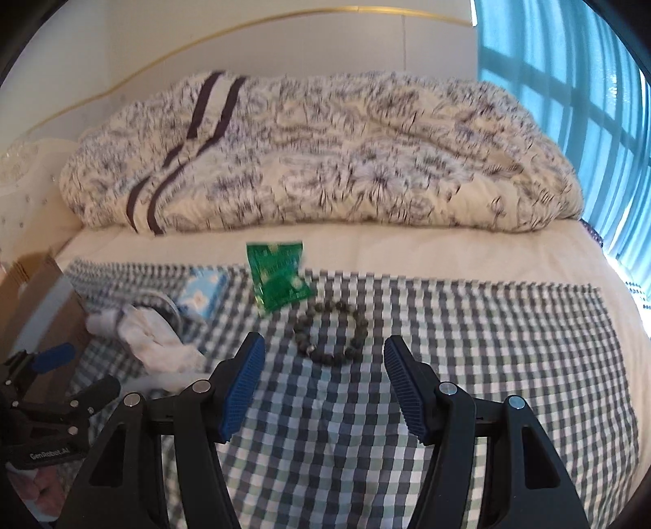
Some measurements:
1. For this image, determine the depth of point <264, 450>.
About 16.7 centimeters
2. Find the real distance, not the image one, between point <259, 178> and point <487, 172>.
About 38.8 centimeters
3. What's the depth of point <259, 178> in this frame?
About 39.6 centimeters
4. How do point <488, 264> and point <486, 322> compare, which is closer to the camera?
Point <486, 322>
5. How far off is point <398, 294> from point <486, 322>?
About 10.8 centimeters
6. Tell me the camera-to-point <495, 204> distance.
About 30.8 centimeters
